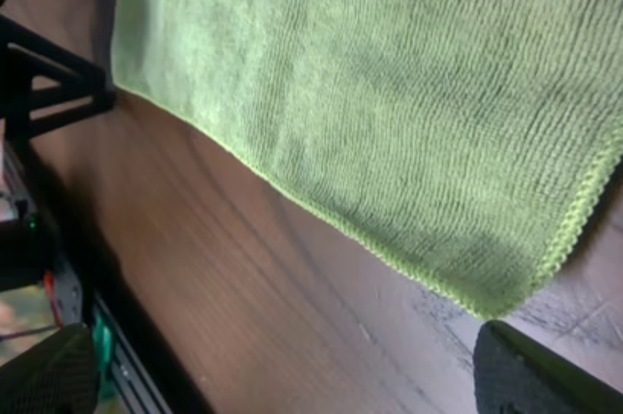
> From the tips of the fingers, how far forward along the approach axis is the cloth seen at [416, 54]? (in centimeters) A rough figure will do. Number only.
10
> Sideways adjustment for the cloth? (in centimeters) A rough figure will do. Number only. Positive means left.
-5
